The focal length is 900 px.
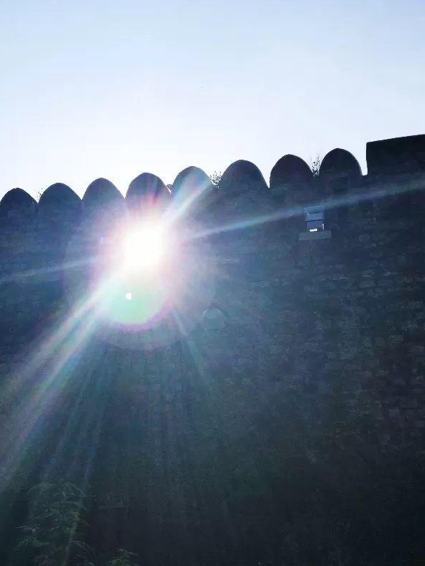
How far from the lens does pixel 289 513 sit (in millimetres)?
9441

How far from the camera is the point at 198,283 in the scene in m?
10.6

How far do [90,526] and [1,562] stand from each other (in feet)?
3.39

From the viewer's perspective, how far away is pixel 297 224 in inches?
414

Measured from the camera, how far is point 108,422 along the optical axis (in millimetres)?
10372

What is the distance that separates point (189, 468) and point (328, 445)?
1.53 m

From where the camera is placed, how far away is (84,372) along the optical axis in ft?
34.8

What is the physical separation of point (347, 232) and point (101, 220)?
9.73 ft

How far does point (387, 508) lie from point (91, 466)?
3.25 m

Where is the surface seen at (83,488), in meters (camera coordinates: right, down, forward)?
(-1.41, 2.24, 9.77)

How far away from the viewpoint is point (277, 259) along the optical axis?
1048cm

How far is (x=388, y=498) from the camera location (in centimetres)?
950

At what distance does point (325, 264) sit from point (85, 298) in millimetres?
2873

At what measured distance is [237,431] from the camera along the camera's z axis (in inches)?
399

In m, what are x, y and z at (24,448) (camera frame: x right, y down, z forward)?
(-2.22, 1.95, 10.50)

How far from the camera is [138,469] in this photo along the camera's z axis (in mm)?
10032

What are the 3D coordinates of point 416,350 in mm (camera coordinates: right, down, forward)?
(2200, 730, 9978)

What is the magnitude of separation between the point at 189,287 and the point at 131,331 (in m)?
0.85
